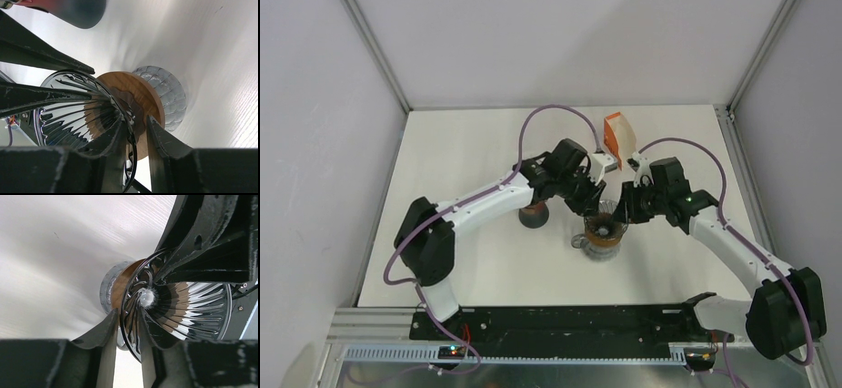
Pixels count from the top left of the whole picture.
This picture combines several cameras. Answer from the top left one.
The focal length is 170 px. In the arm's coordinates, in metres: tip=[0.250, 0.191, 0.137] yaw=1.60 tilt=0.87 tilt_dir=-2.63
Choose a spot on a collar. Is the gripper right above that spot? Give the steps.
Collar: at (131, 88)
Where the gripper would land: (143, 115)
Gap right in the picture ≈ -0.013 m
Gap up in the picture ≈ 0.026 m
Picture right, in the arm's axes = (cos(yaw), sin(yaw)) = (cos(1.60), sin(1.60)) = (-0.029, 1.000)
Picture up, in the arm's axes = (-sin(yaw), cos(yaw)) = (-1.000, -0.029)
Move = gap right × picture right + gap up × picture up = -0.013 × (-0.029, 1.000) + 0.026 × (-1.000, -0.029) = (-0.026, -0.014) m
Target = tip + move = (0.250, 0.191) + (-0.026, -0.014) = (0.224, 0.177) m
Length of the move = √((-0.026)² + (-0.014)²) = 0.030 m
Lined up (within 0.02 m)? 0.030 ≥ 0.02, so no
